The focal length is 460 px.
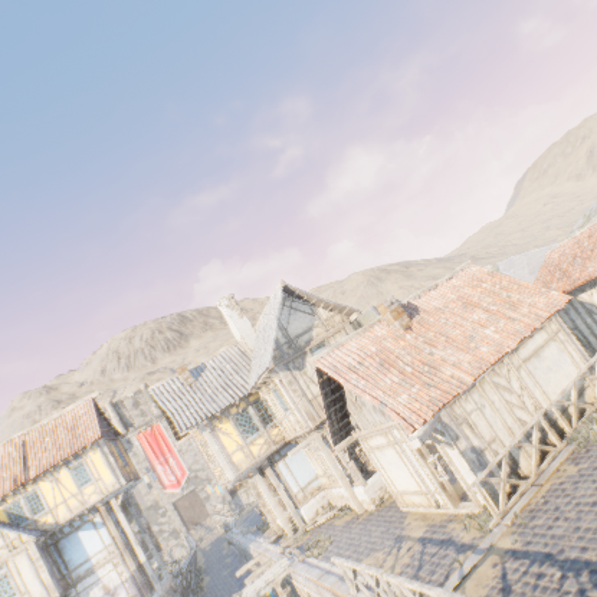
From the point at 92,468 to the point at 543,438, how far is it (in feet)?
82.6

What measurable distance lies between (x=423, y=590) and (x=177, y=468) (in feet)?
192

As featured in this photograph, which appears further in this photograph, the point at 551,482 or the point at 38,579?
the point at 38,579

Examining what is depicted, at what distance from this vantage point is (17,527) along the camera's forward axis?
27.1 meters

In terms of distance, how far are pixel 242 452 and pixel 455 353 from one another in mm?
13183

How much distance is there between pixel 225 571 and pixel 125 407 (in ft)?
126

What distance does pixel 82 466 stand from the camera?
2858 centimetres

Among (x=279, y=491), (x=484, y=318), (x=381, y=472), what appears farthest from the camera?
(x=279, y=491)

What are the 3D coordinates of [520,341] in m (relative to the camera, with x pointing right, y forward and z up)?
(6.69, 13.10, -1.32)

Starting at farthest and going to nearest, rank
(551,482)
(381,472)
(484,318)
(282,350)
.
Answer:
(282,350), (381,472), (484,318), (551,482)

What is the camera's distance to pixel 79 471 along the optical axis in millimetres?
28511

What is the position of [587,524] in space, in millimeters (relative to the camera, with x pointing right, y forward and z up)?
(5693, 8516, -4447)

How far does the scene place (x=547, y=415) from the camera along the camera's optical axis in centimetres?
1249

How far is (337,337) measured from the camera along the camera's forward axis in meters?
21.1

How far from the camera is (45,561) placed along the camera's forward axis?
26809mm

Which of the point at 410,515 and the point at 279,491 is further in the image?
the point at 279,491

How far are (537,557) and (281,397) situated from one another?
1337 cm

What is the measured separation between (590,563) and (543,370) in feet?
21.2

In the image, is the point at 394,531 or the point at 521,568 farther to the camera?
the point at 394,531

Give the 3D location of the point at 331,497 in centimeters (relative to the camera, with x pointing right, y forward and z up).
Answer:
(176, 2264, -957)

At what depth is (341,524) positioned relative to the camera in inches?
779

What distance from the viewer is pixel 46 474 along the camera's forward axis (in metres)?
28.4

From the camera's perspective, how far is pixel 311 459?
76.9 feet
